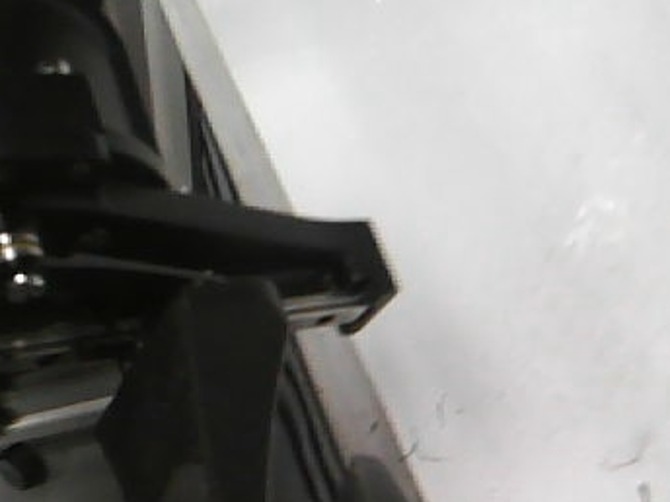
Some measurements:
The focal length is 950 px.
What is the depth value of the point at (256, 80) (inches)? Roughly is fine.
17 in
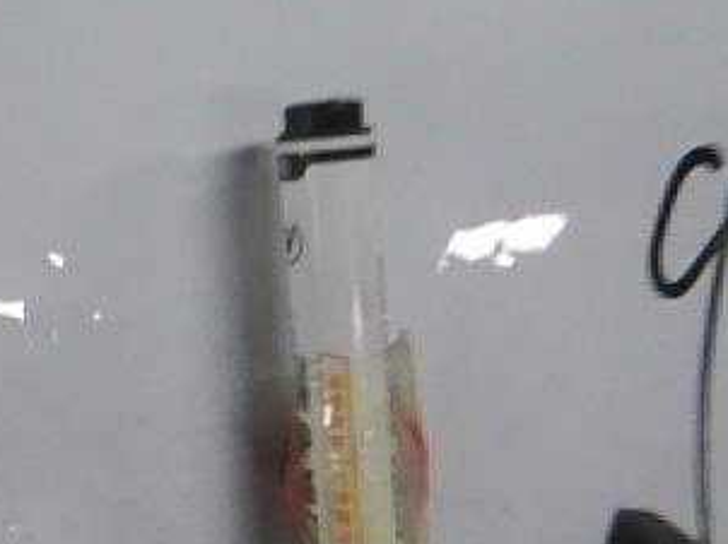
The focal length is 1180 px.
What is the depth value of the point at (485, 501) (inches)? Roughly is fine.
10 in
